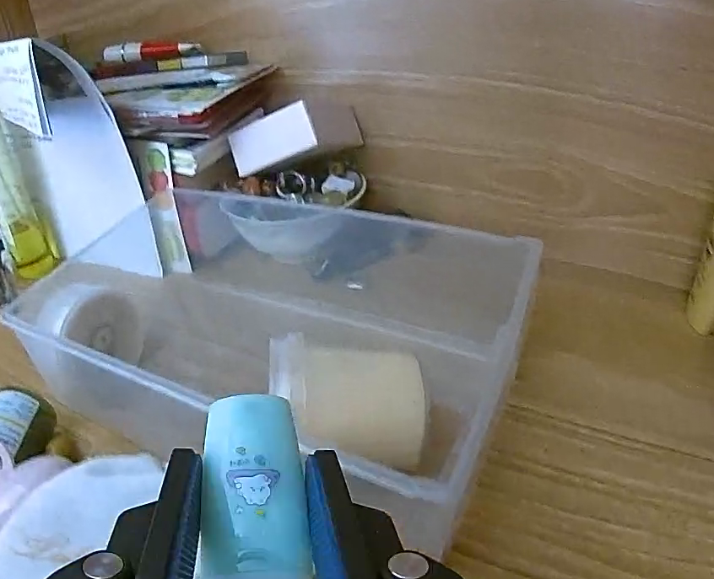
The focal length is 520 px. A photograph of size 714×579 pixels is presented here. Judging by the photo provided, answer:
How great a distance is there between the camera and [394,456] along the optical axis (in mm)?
212

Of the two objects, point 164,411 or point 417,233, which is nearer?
point 164,411

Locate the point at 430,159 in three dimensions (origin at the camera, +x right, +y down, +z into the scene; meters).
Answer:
(0.058, -0.099, 0.391)

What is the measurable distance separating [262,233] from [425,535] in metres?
0.23

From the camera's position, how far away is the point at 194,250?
381mm

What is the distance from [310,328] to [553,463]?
17.2 cm

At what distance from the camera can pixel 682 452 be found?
0.24 meters

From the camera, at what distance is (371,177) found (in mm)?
418

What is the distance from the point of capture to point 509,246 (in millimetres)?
270

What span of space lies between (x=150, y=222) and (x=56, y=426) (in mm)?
161

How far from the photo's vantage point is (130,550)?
7.3cm

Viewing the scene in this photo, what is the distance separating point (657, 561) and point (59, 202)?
49.7 cm

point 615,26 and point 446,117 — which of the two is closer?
point 615,26

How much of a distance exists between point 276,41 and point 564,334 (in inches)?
11.85

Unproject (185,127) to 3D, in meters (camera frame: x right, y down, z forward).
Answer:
(-0.115, -0.115, 0.337)

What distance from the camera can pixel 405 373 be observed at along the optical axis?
0.725 feet

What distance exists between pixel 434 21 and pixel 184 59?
7.46 inches

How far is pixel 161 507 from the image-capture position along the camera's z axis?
0.09 metres

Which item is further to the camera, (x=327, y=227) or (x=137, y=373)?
(x=327, y=227)

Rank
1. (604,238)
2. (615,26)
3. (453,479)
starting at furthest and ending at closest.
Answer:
(604,238) > (615,26) > (453,479)

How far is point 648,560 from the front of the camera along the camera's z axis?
19.4 centimetres

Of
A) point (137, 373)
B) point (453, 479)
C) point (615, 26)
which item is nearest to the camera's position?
point (453, 479)

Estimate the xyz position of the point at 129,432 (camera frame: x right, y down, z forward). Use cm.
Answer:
(-12.0, 7.6, 25.1)
